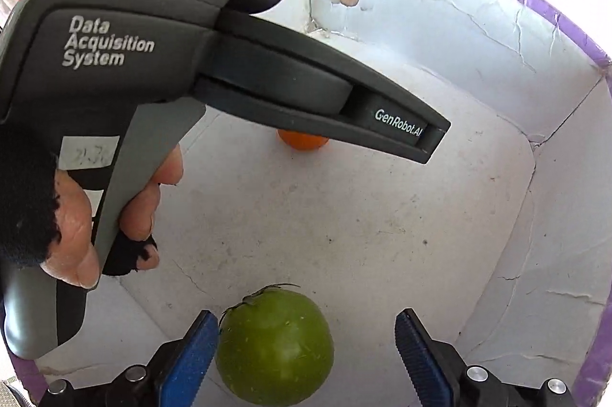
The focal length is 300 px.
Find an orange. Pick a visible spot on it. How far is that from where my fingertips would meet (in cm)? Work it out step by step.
Where the fingertips would meet: pixel (310, 322), depth ≈ 12.9 cm
Orange: pixel (302, 141), depth ≈ 19.9 cm
Ahead = object depth - fingertip depth = 19.9 - 12.9 = 7.0 cm
Right of the fingertips ≈ -0.5 cm
Down from the fingertips ≈ -10.7 cm
Distance = √(ahead² + right² + down²) = √(7.0² + (-0.5)² + (-10.7)²) = 12.8 cm
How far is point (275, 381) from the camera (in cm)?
12.8
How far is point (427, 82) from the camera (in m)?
0.211
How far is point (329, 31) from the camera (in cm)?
21.8
